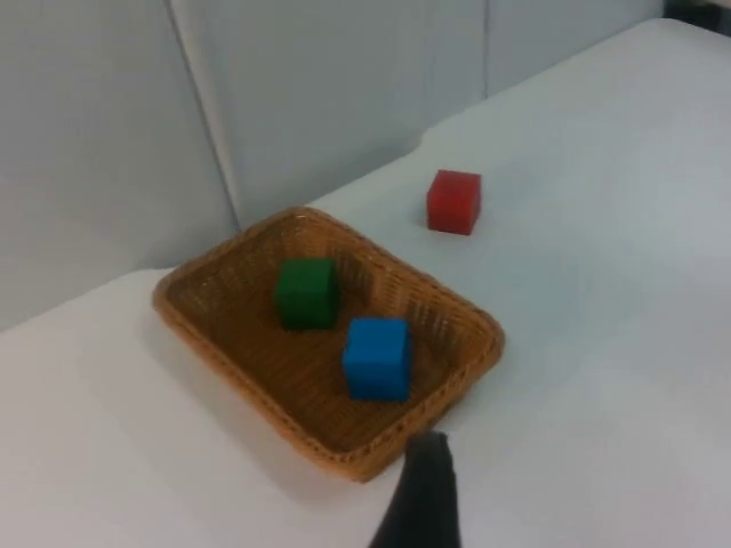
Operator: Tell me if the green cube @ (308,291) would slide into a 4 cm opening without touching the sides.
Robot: no
